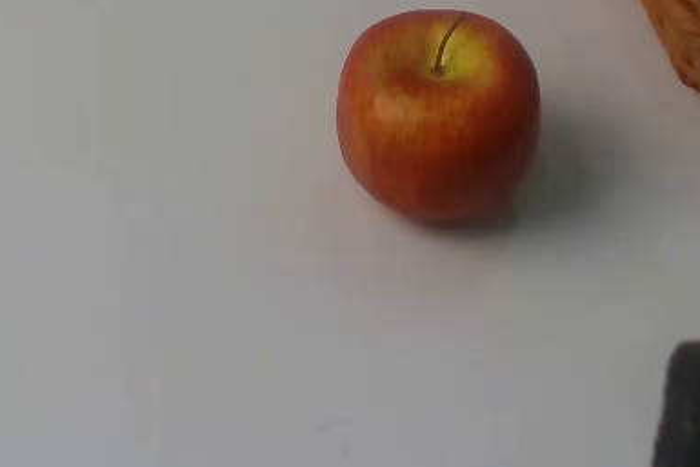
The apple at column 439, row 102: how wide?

7.5 centimetres.

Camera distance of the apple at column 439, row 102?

40.0 centimetres.

